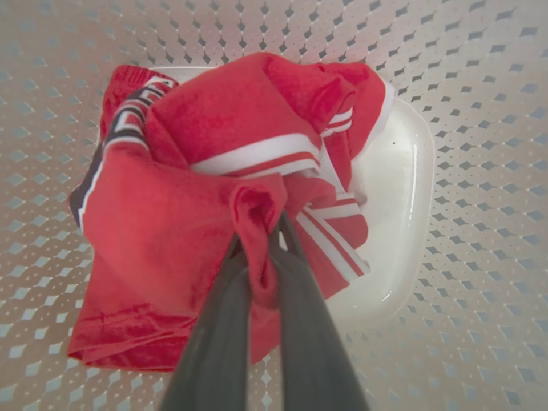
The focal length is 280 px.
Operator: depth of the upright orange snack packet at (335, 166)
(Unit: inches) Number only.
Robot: not in this picture
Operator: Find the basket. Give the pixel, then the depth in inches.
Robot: (508, 170), 6.1 inches
